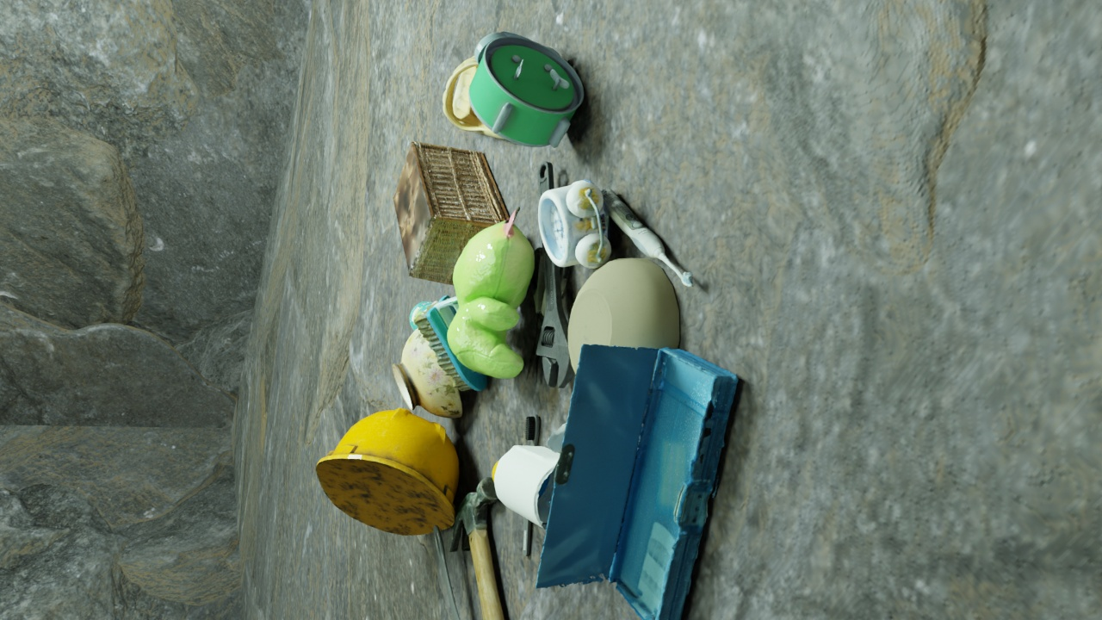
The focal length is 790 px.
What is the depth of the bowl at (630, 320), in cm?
76.7
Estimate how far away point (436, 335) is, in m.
1.021
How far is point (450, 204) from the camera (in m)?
1.050
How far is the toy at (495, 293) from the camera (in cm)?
95.0
